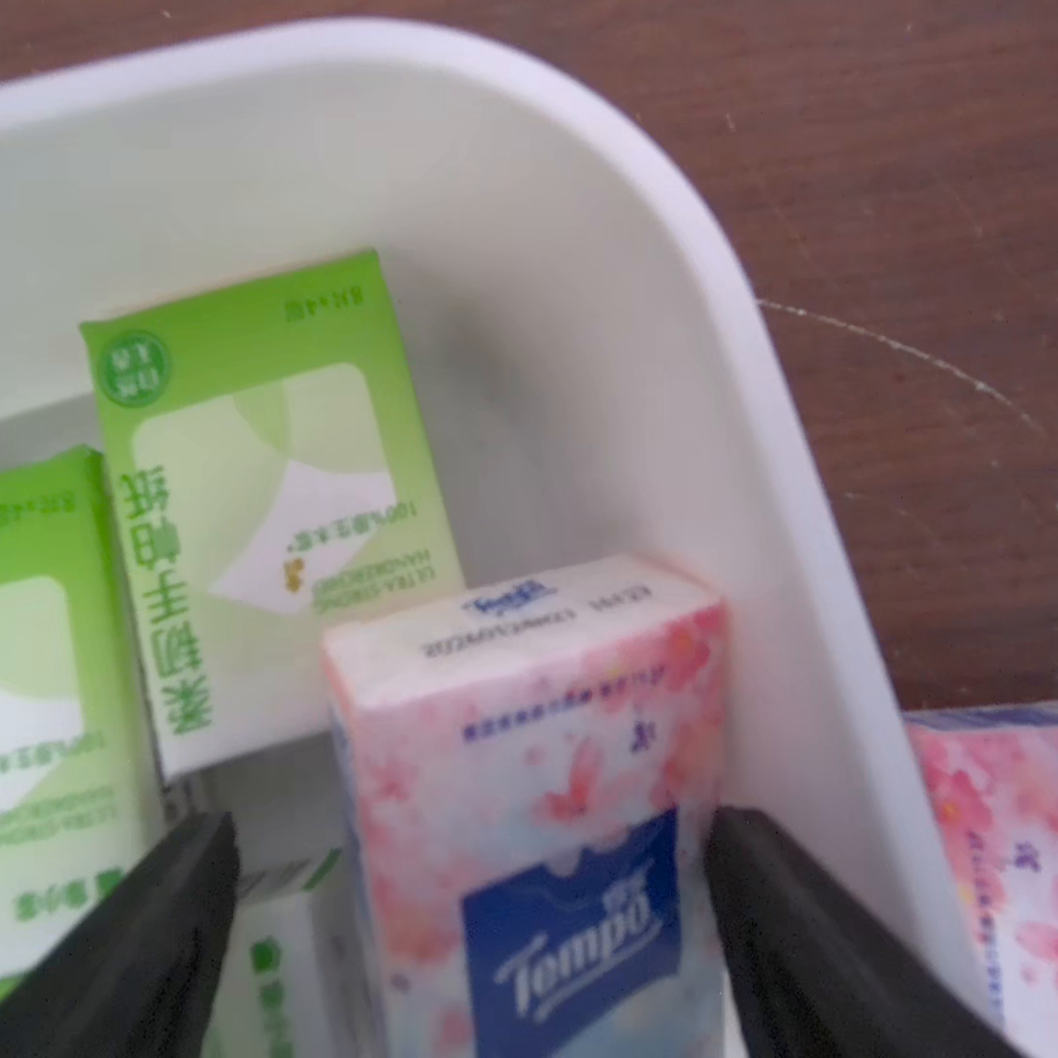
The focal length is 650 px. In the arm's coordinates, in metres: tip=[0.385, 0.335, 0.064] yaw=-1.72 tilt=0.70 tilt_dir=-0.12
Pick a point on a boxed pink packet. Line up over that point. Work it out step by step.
Boxed pink packet: at (544, 763)
Going straight down, the gripper lands at: (467, 858)
Gap right in the picture ≈ 0.009 m
Gap up in the picture ≈ 0.014 m
Picture right, in the arm's axes = (cos(yaw), sin(yaw)) = (cos(-1.72), sin(-1.72)) = (-0.149, -0.989)
Picture up, in the arm's axes = (-sin(yaw), cos(yaw)) = (0.989, -0.149)
Move = gap right × picture right + gap up × picture up = 0.009 × (-0.149, -0.989) + 0.014 × (0.989, -0.149) = (0.013, -0.011) m
Goal = tip + move = (0.385, 0.335) + (0.013, -0.011) = (0.398, 0.324) m
Distance to move = √(0.013² + (-0.011)²) = 0.017 m
Lined up before the move (within 0.02 m)? 0.017 < 0.02, so yes
